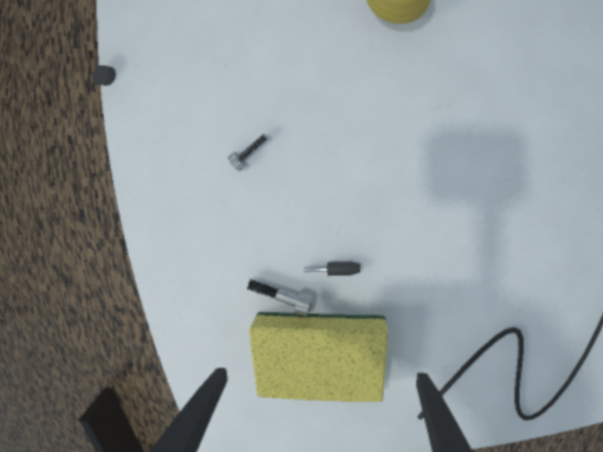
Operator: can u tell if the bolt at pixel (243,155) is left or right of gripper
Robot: The bolt at pixel (243,155)? left.
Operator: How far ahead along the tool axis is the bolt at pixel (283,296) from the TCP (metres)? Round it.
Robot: About 0.13 metres.
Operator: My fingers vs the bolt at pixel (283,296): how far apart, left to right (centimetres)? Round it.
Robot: 4 centimetres left or so.
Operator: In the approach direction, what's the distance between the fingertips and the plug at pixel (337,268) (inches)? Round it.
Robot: Something like 5 inches.
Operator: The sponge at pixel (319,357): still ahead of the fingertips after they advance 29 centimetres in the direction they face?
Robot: no
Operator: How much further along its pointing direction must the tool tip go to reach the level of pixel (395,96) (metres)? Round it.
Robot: Pixel (395,96) is 0.14 metres ahead.
